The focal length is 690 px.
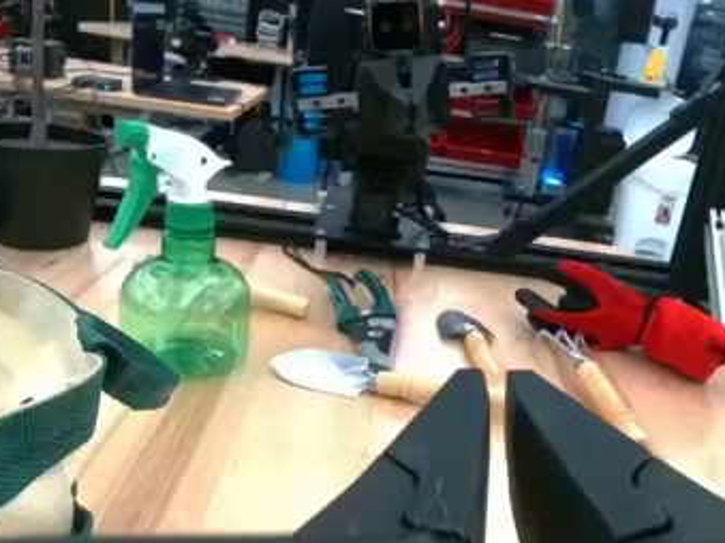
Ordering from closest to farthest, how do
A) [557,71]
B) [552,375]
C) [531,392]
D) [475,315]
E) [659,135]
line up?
[531,392], [552,375], [475,315], [659,135], [557,71]

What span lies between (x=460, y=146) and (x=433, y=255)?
414.9 cm

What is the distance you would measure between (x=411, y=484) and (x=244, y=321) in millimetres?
439

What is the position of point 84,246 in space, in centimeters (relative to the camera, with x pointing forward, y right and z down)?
(68.9, -26.2, -2.3)

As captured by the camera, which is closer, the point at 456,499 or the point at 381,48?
the point at 456,499

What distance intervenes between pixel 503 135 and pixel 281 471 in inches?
178.23

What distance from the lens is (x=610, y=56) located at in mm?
4231

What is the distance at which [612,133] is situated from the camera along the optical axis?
405.7 cm

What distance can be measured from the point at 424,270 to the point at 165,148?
345mm

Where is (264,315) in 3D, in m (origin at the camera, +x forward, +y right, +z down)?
(0.590, -0.080, 0.037)

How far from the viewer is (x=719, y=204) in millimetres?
730

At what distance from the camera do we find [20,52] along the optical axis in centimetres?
231.2

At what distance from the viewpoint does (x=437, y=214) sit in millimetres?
868

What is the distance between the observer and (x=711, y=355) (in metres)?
0.54

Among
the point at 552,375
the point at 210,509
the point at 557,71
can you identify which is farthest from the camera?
the point at 557,71

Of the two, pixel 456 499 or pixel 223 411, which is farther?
pixel 223 411

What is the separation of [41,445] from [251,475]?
0.732 feet

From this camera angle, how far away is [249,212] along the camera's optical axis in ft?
2.66

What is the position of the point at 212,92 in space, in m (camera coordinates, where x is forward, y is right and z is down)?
(2.349, -0.484, -0.585)

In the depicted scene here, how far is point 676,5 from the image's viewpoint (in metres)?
4.32

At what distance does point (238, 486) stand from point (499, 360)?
25.8cm

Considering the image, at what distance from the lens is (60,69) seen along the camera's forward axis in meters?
2.35

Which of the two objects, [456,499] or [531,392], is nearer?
[456,499]
